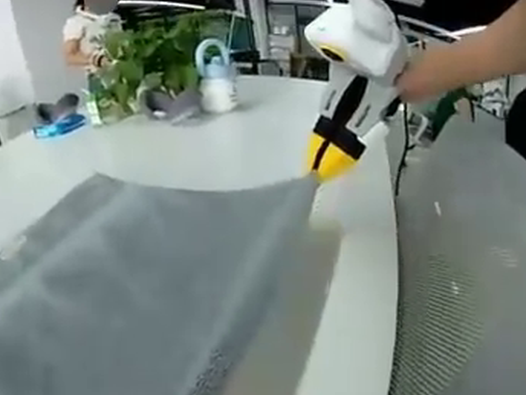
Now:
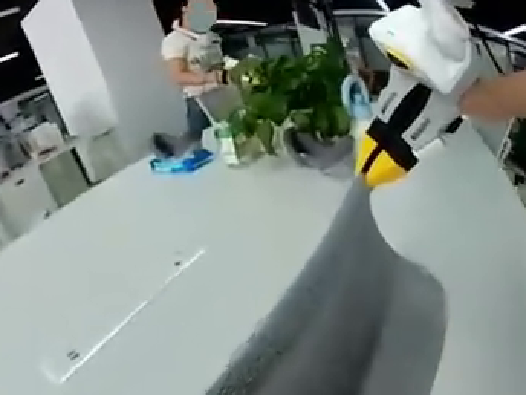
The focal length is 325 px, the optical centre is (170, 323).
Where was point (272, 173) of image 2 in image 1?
[133, 130]
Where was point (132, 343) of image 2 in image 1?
out of view
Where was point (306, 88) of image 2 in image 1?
[161, 53]
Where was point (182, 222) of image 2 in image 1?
[35, 170]
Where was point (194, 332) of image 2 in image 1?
[6, 237]
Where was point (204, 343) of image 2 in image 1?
[8, 242]
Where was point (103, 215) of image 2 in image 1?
out of view
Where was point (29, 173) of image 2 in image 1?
out of view
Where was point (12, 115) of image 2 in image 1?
out of view
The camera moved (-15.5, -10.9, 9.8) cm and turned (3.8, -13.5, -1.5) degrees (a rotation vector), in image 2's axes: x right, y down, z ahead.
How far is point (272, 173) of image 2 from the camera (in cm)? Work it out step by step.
Same point in image 1: (133, 130)
Lens distortion: too large to triangulate
Estimated depth ~ 63.9 cm
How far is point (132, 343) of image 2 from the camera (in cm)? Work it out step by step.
Same point in image 1: out of view, so can't triangulate
Estimated depth ~ 37.7 cm
